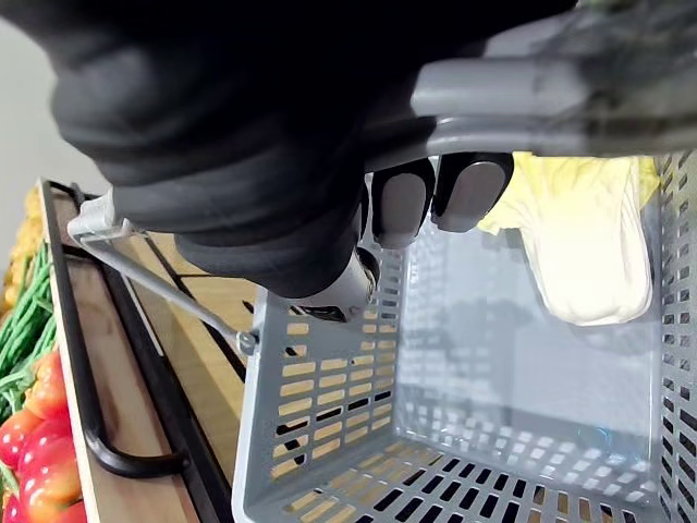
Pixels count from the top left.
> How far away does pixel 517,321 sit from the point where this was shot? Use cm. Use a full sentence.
Pixel 517,321 is at a depth of 28.4cm.
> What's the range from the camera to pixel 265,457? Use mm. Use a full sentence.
Pixel 265,457 sits 225mm from the camera.
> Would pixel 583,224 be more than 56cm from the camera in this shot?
No
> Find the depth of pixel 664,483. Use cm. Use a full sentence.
The distance from the camera to pixel 664,483 is 21.9cm.
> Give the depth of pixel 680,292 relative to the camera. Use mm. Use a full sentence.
Pixel 680,292 lies at roughly 214mm from the camera.
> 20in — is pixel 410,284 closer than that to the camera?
Yes
